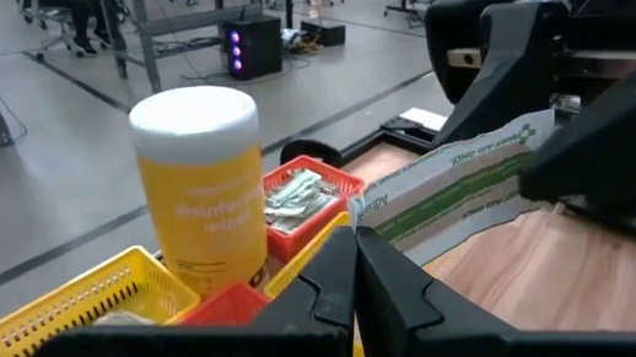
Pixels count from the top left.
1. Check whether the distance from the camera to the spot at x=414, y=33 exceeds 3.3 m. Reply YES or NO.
YES
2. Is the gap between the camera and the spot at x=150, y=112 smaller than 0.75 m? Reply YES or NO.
YES
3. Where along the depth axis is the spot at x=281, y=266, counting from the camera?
0.47 m
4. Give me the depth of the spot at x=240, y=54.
3.60 m
